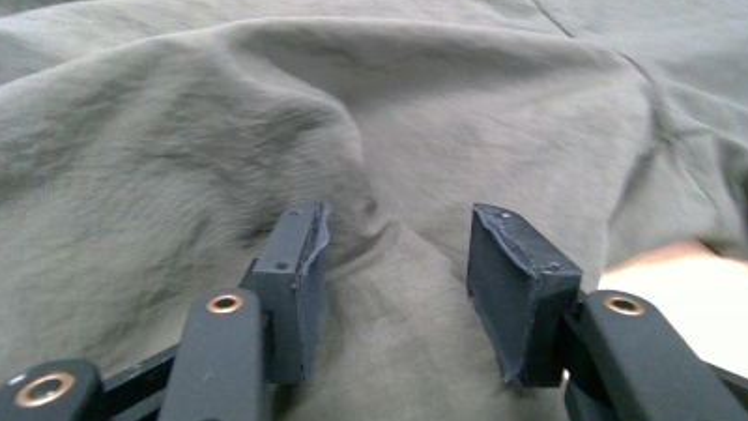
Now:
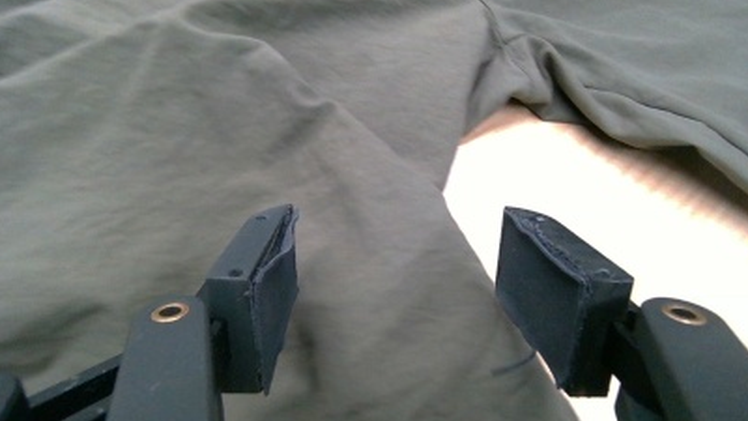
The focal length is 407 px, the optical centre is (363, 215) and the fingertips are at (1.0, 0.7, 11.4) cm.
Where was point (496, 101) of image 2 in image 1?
[665, 239]
